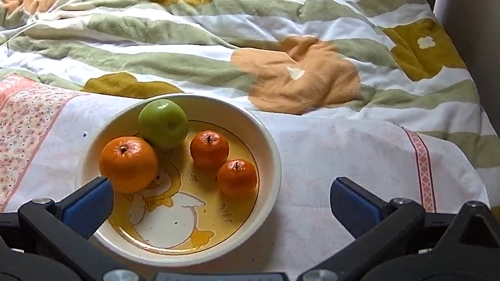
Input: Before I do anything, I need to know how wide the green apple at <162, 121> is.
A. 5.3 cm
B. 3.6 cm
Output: A
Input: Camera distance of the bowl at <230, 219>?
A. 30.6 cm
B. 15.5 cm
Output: A
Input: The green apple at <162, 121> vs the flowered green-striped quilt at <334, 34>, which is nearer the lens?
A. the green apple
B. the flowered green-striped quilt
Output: A
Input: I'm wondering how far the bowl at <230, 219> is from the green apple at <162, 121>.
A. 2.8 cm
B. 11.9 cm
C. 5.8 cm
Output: B
